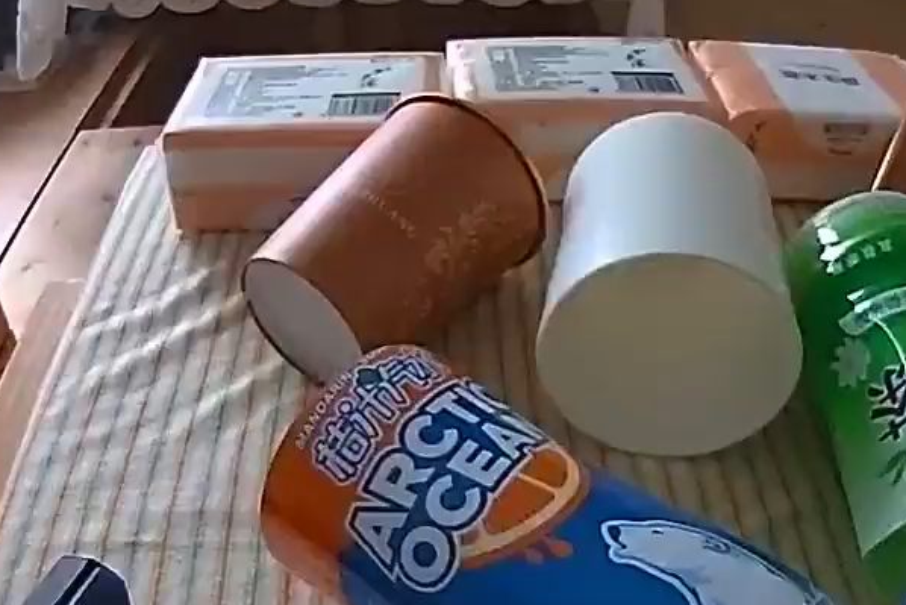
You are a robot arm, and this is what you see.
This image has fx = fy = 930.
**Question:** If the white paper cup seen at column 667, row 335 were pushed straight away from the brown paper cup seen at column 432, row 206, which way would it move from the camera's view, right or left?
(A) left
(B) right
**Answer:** B

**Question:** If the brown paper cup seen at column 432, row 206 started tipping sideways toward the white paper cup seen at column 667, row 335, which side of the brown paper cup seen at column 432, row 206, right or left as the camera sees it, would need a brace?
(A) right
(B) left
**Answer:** A

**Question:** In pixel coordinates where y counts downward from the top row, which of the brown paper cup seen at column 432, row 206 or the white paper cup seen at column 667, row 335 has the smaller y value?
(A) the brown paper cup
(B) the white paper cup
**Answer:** A

